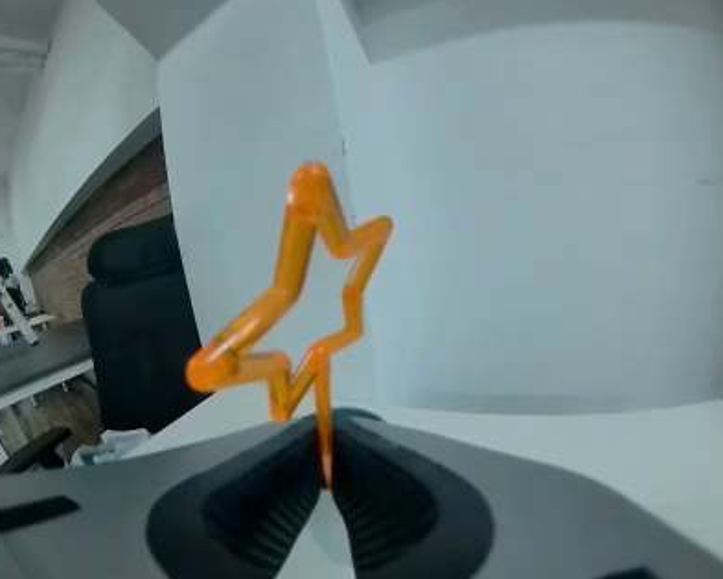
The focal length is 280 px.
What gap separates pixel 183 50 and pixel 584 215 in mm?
777

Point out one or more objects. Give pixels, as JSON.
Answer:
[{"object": "star", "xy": [289, 293]}]

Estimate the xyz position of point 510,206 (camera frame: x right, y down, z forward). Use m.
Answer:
(0.243, -0.132, 0.420)

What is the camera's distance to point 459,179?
1.437ft

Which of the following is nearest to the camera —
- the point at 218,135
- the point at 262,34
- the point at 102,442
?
the point at 262,34

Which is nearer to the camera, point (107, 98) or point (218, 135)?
point (218, 135)

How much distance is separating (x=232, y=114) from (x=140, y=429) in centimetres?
82.9

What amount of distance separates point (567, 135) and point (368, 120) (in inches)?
12.46

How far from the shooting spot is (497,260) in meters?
0.448

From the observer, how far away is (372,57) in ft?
1.396

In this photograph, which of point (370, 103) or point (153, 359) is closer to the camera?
point (370, 103)

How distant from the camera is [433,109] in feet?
1.379

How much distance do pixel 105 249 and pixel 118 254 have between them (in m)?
0.053

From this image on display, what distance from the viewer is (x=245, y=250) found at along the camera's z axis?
41.9cm

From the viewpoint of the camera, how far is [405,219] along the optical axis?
48.7 cm

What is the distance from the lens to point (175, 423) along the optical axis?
35.1cm

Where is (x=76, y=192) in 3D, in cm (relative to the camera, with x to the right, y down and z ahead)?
(-119.9, -42.0, 78.8)

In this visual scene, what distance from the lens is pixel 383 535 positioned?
7.3 centimetres
